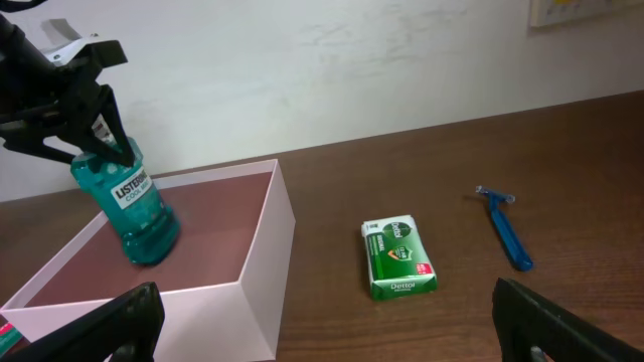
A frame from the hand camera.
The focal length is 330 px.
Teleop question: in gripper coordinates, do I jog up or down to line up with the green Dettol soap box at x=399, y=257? Down.
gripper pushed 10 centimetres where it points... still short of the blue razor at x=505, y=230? Yes.
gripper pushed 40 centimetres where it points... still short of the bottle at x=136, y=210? No.
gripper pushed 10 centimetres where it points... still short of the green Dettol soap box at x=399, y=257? Yes.
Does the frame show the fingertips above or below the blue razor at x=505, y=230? Below.
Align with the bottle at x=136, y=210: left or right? Left.
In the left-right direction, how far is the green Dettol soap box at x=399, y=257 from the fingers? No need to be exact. Right by 0.07 metres.
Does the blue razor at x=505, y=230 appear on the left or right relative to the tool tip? Right.
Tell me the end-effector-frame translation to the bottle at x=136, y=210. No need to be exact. Left by 0.20 metres, down by 0.10 metres, forward by 0.23 metres.
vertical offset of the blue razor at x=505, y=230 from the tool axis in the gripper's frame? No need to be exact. Down by 0.11 metres.
